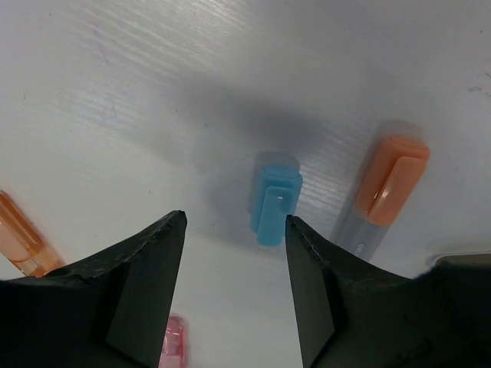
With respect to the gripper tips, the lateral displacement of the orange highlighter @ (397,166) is three inches to the right.
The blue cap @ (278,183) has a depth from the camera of six inches.
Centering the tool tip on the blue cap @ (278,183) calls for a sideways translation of one inch to the right.
